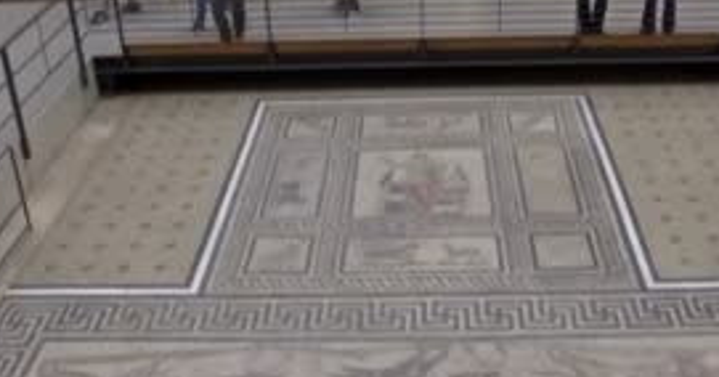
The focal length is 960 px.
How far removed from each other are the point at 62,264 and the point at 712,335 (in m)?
3.60

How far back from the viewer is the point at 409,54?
7.79m

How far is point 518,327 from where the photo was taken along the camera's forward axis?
4.91 metres

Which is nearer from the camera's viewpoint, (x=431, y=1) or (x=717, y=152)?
(x=717, y=152)

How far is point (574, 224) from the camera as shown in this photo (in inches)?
228

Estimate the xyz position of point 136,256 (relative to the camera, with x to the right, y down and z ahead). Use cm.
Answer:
(-130, 39, 571)

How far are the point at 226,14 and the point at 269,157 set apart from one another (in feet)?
6.52

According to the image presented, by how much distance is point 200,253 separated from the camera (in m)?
5.72

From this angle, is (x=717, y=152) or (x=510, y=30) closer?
(x=717, y=152)

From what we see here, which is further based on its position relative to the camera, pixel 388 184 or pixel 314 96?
pixel 314 96

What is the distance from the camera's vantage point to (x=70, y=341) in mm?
5021

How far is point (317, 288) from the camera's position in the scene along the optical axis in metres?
5.36

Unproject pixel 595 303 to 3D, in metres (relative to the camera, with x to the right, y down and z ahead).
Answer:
(1.25, 0.61, 5.06)

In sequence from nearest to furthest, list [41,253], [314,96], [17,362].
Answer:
[17,362] → [41,253] → [314,96]

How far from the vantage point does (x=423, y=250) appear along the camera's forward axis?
5.65 metres

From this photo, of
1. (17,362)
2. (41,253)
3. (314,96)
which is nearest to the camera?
(17,362)

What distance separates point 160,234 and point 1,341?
117 cm

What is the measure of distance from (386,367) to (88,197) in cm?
263

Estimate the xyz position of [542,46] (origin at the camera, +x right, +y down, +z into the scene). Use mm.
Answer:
(1489, -1153, 7667)

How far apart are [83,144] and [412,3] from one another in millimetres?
3297

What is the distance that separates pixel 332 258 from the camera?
563cm

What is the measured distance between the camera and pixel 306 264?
560 cm

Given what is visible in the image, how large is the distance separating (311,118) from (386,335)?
2.84 m
